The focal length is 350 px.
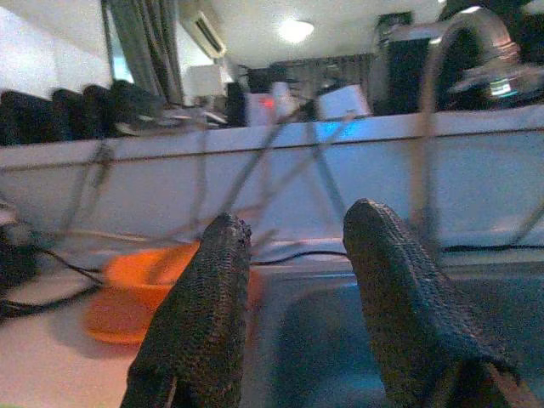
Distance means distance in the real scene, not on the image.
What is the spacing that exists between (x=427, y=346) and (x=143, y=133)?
56.9 cm

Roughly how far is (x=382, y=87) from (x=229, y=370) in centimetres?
63.9

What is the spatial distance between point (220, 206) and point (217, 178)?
4.6 cm

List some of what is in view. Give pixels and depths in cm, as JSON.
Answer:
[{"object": "orange bowl", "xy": [149, 272], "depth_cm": 48.5}]

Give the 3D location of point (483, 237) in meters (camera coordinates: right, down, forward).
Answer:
(0.344, 0.054, 0.566)

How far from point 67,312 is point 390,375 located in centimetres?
50.4

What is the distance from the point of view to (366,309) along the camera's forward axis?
0.084 metres

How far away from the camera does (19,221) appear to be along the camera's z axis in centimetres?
61.4

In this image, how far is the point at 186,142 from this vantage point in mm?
567

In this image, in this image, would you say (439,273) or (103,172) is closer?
(439,273)

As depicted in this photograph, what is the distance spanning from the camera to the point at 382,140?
54.9cm

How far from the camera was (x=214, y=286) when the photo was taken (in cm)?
6.9

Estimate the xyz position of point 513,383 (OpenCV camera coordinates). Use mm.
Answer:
(36, 27, 52)

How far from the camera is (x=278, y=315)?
0.427 metres

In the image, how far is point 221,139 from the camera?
560mm

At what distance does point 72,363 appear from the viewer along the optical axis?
343mm

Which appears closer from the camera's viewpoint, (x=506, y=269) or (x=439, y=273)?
(x=439, y=273)

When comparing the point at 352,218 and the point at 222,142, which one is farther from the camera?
the point at 222,142
